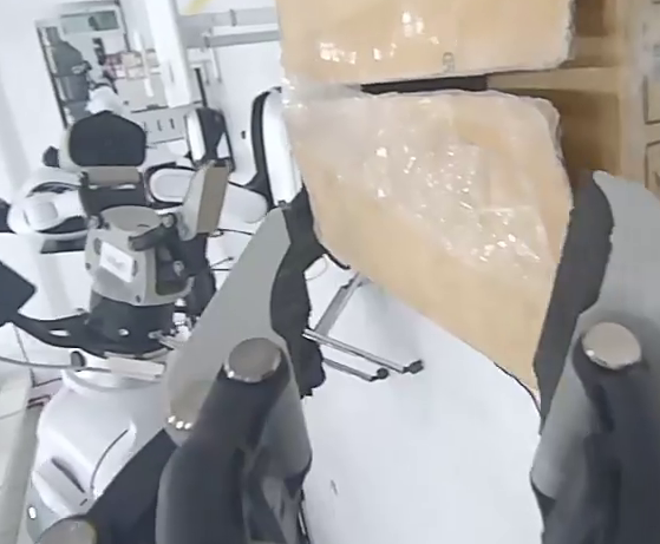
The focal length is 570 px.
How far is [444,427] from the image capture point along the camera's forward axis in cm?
232.1

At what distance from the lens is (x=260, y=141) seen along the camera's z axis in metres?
2.497

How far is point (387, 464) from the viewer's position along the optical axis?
10.296ft

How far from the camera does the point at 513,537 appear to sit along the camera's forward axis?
6.620 ft

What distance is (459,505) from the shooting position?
2375 millimetres

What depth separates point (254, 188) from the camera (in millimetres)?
2516
